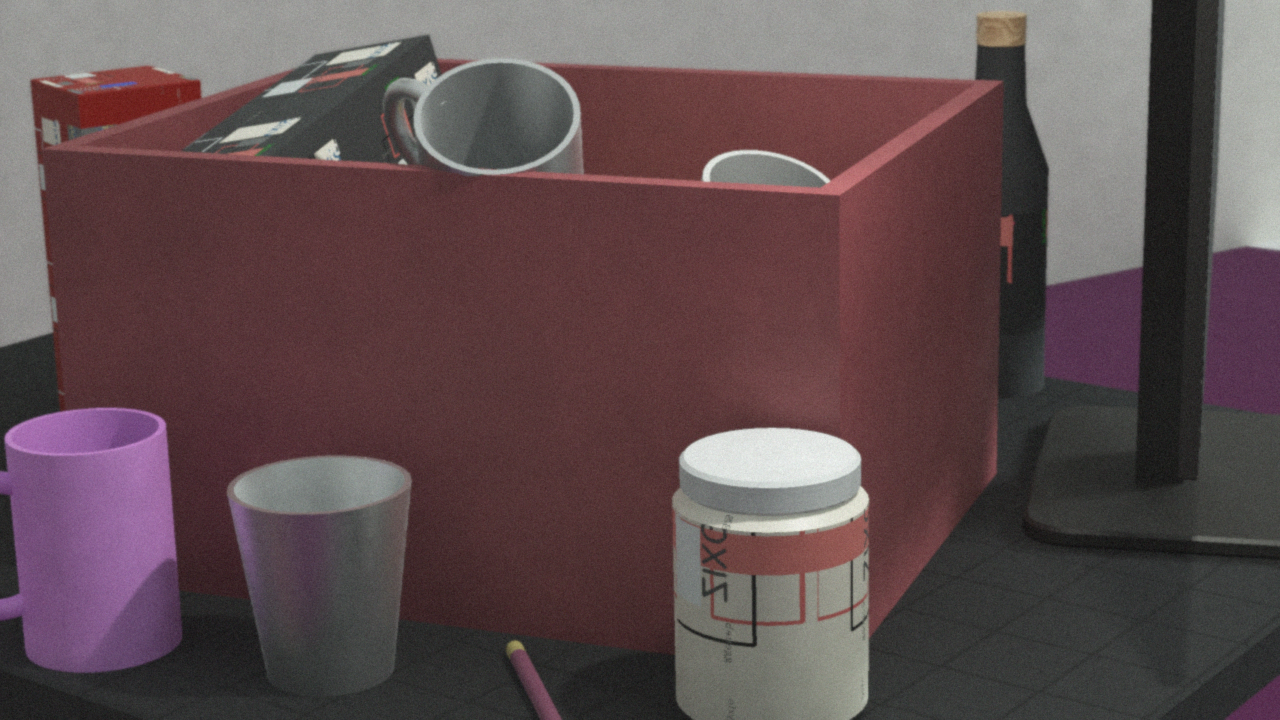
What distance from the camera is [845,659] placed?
1.03 meters

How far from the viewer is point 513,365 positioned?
1120 millimetres

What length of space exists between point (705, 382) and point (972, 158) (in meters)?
0.25

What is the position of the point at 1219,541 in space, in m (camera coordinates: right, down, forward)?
(0.291, 0.091, 1.232)

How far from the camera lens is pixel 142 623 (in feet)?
3.70

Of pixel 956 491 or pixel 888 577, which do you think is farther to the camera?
pixel 956 491

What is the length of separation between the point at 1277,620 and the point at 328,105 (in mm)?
528

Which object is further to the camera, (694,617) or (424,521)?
(424,521)

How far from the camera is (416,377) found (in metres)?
1.14

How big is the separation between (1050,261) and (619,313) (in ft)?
14.61

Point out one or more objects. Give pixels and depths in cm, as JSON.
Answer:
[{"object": "jar", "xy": [771, 577], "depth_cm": 100.9}]

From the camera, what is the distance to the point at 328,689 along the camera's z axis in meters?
1.09

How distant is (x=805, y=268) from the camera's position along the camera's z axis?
3.462 feet

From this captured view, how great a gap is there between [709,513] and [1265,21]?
4907mm

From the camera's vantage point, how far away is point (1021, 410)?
148.1 cm

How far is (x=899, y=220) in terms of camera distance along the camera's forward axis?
1.13 metres

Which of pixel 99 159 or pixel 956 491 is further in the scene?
pixel 956 491

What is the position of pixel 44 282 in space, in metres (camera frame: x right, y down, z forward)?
(-1.018, -0.132, 4.201)
